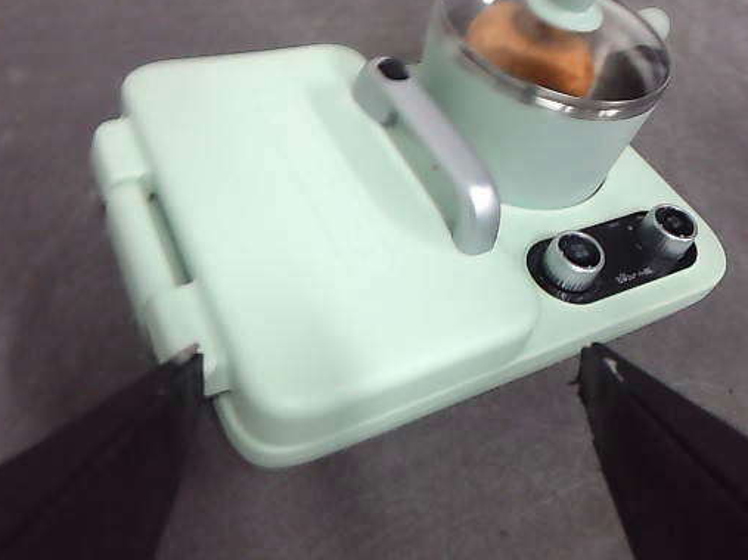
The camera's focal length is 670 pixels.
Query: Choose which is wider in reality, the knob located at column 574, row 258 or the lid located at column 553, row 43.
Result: The lid
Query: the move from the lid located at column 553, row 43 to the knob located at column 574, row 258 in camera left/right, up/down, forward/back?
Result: Right: 0.006 metres, down: 0.135 metres and back: 0.028 metres
